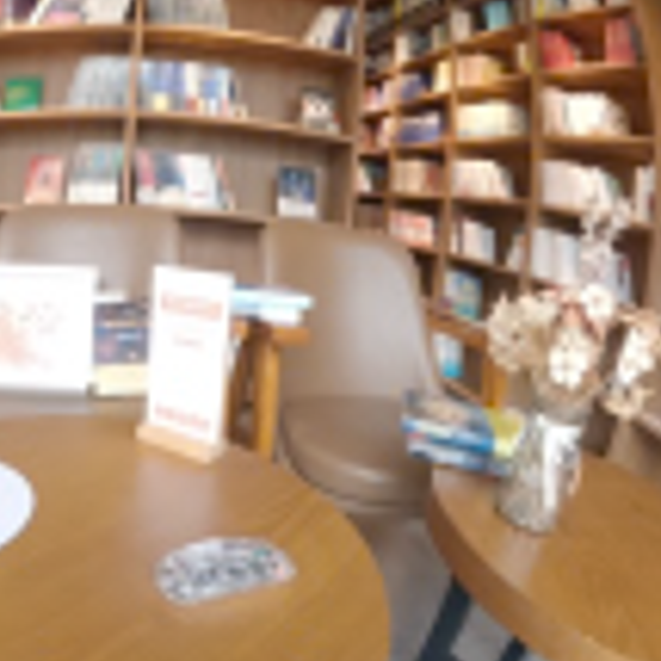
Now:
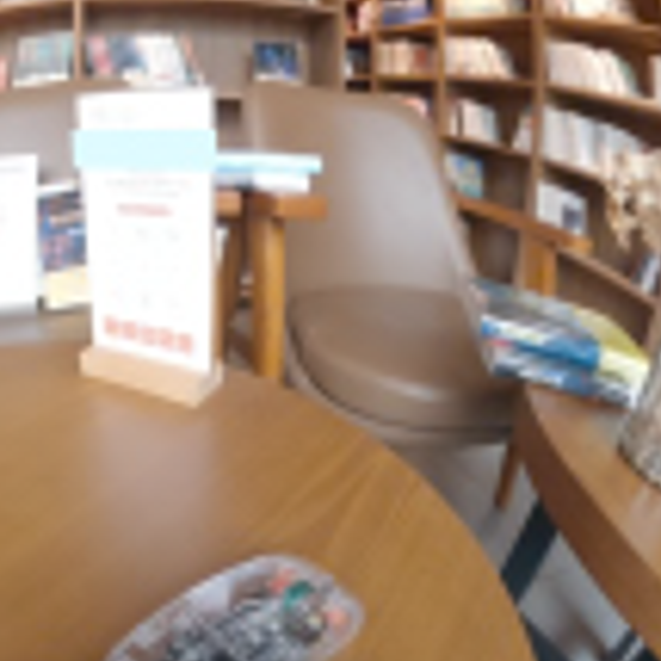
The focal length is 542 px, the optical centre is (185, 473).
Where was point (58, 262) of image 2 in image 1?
[107, 359]
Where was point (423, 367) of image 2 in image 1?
[376, 457]
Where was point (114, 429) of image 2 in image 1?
[159, 470]
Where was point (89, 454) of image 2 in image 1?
[145, 481]
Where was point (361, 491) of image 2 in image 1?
[298, 511]
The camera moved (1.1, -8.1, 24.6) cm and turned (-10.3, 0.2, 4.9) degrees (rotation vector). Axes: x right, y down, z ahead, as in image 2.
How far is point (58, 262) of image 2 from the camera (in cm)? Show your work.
In image 1: (107, 359)
Lens distortion: too large to triangulate
Estimated depth ≈ 82.4 cm
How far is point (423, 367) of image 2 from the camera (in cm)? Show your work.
In image 1: (376, 457)
Lens distortion: too large to triangulate
Estimated depth ≈ 67.1 cm
